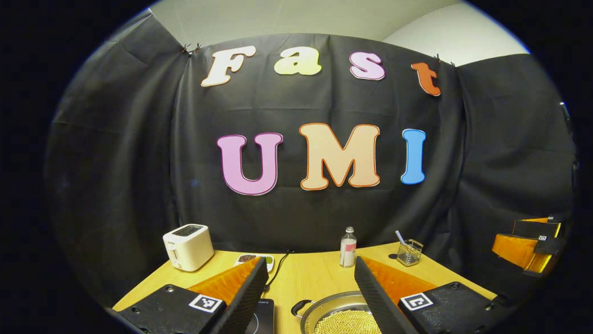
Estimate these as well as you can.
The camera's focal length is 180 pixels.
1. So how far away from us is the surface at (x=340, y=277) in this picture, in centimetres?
49.8 centimetres
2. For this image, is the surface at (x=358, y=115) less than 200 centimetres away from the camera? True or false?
true
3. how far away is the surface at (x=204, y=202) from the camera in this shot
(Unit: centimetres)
77.1 centimetres
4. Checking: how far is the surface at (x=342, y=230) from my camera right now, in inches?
28.6 inches
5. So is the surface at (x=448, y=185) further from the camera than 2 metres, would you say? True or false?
false
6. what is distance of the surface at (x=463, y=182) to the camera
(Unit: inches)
24.3 inches
